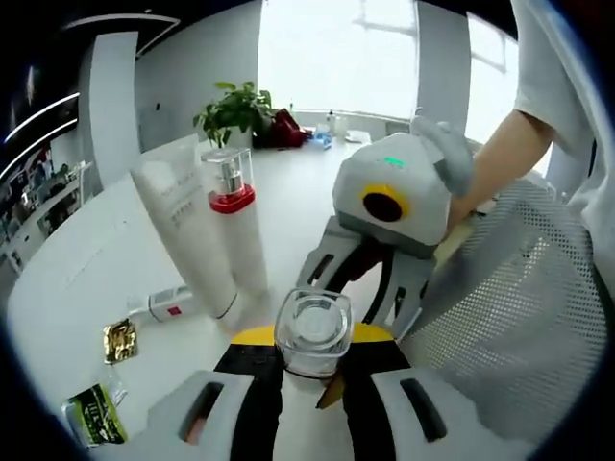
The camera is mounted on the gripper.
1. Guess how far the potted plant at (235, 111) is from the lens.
Roughly 681 mm.
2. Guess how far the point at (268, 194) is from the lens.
Roughly 466 mm.
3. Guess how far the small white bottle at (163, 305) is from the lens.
Roughly 174 mm.
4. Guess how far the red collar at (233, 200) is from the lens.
Roughly 160 mm.
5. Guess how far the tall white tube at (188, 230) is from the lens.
Roughly 122 mm.
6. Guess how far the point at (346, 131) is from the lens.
Roughly 1194 mm.
